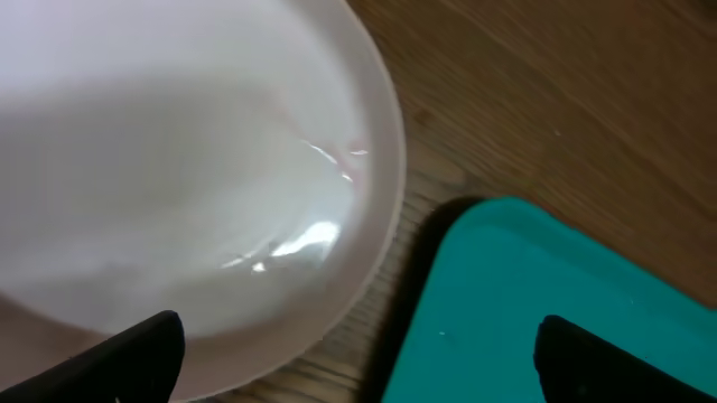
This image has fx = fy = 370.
1. In the wrist camera's image, what's the vertical gap between the plates at (168, 146) and the gripper's pointing direction? Give it in cm.
2.5 centimeters up in the tool frame.
2. Where is the plates at (168, 146) left-right relative to the gripper fingers, and how far? Give it in cm.
Estimate: 8.3 centimeters left.
3. Determine if the end effector, advanced 3 centimeters along its pointing direction, would still be short of the plates at (168, 146). Answer yes or no.
Yes
